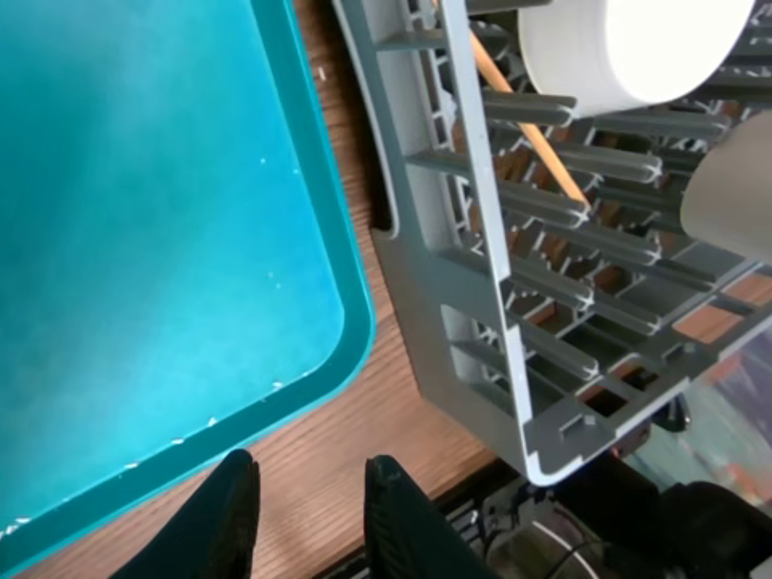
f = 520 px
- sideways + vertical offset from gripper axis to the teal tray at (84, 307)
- left: 115 mm / down: 51 mm
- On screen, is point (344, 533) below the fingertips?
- yes
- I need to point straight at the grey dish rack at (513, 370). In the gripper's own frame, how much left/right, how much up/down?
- right: 101 mm / down: 79 mm
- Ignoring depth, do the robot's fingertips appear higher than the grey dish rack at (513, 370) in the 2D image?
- no
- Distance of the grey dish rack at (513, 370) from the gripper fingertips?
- 196 mm
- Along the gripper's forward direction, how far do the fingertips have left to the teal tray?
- 161 mm
